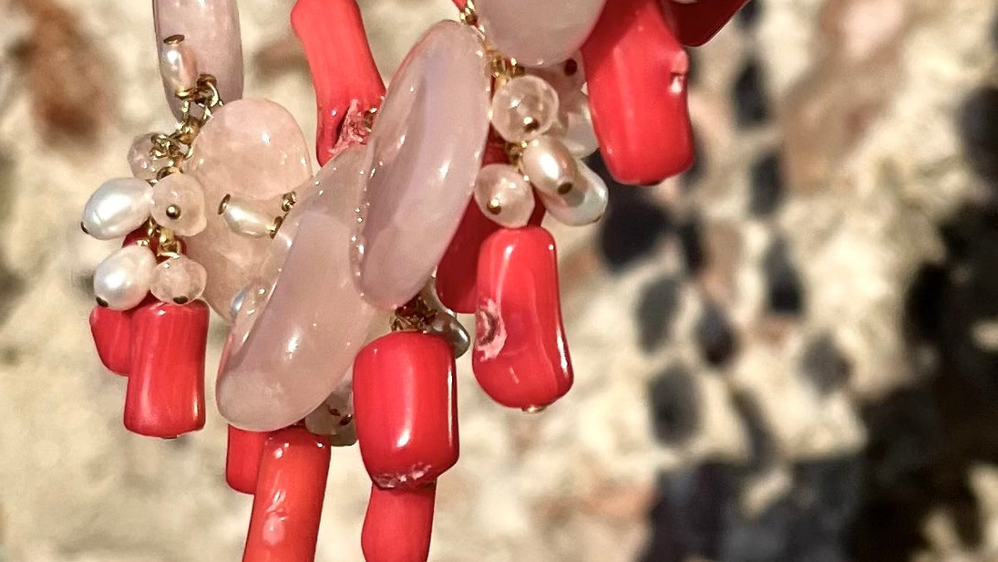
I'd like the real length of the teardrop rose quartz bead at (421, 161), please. 25 millimetres.
